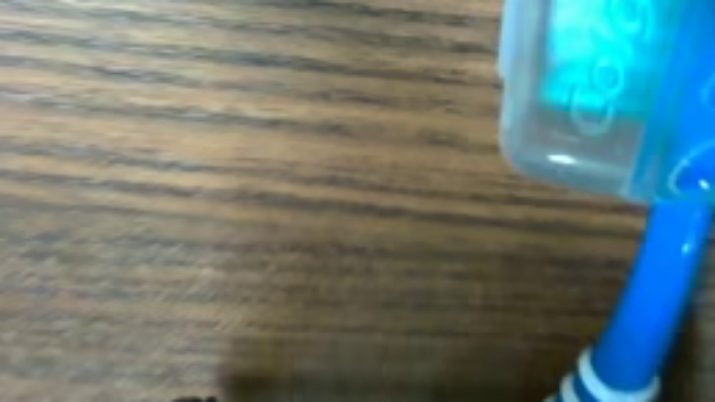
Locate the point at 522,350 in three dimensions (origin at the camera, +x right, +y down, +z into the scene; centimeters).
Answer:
(1.9, 1.6, 10.0)

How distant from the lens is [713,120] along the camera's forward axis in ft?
0.238

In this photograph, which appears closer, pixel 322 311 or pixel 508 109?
pixel 508 109

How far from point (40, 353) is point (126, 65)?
0.038m

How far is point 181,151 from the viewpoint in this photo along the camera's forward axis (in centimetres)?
9.4

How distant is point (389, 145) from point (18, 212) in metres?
0.040

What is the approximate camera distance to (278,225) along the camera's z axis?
97 millimetres

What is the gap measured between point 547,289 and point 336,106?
3.0 centimetres

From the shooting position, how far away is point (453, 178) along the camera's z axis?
92 mm

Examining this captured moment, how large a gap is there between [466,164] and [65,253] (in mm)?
44

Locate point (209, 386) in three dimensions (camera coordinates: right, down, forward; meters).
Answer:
(-0.016, 0.021, 0.108)

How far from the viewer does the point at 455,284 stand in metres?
0.097

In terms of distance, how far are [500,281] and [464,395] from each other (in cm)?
1.6

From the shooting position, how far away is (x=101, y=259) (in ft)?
0.333

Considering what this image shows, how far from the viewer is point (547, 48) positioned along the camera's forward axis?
0.074m

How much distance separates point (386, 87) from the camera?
3.46 inches

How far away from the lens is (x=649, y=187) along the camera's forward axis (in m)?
0.076

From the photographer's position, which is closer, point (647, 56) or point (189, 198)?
point (647, 56)

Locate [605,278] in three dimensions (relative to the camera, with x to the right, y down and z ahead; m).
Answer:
(0.027, 0.008, 0.095)

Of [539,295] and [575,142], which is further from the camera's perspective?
[539,295]
